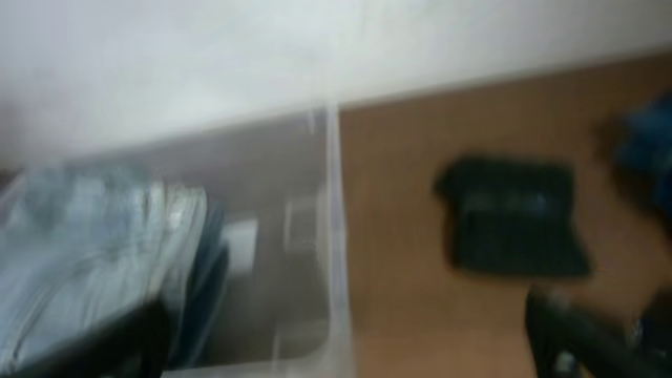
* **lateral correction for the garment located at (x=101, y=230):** Left.
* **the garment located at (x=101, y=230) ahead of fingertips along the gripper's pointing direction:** 0.229 metres.
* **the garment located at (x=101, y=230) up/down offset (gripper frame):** 0.116 metres down.
